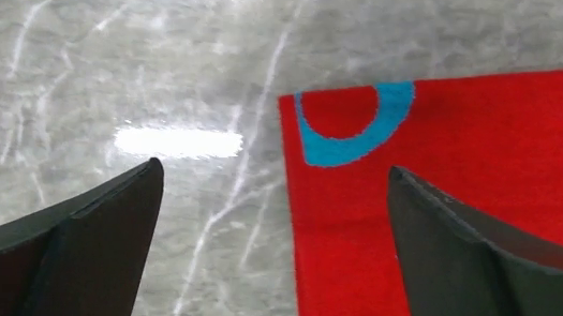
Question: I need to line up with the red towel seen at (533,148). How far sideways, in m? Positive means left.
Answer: -0.148

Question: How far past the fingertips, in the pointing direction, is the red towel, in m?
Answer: 0.065

